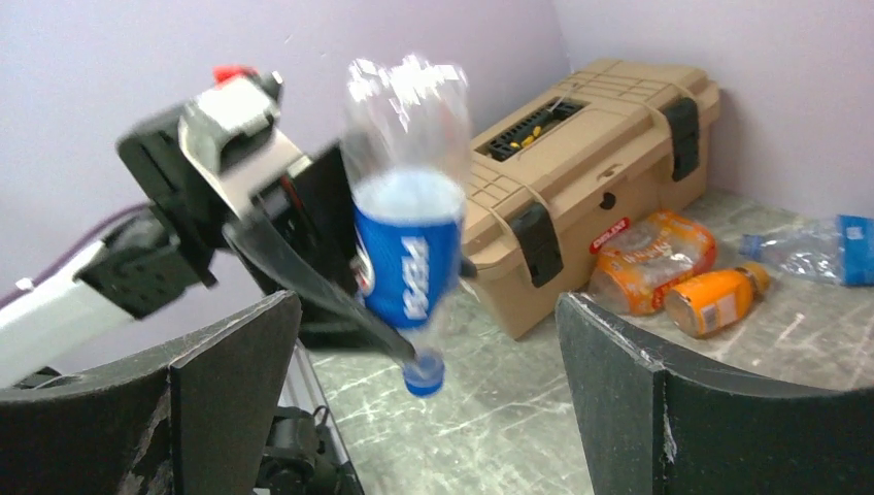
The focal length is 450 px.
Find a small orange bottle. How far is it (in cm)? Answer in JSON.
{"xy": [708, 301], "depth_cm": 52.2}
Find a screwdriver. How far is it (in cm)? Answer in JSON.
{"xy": [529, 133], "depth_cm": 64.8}
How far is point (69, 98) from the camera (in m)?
0.546
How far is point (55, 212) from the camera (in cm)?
58.1
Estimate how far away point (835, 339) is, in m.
0.490
